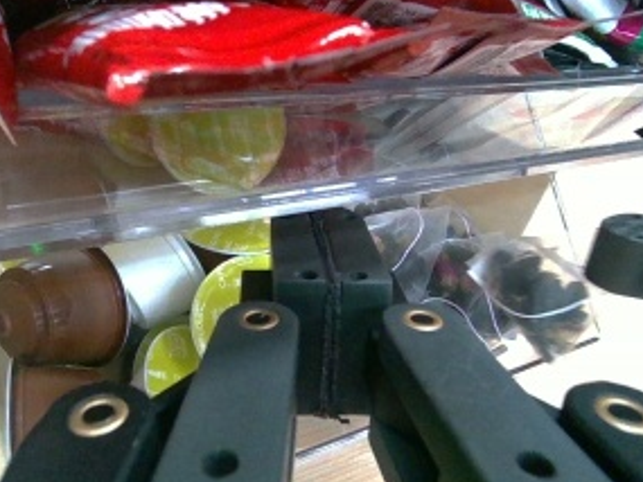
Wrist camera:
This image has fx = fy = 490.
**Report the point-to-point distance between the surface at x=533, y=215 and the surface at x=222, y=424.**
24.6cm

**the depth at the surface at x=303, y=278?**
8.8cm

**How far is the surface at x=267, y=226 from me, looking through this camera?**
19.8cm

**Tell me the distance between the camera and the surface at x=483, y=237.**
26.3cm

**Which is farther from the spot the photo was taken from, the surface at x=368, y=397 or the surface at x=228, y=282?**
the surface at x=228, y=282

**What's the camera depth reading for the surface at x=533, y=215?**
26.6cm

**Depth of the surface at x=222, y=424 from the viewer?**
5.4cm

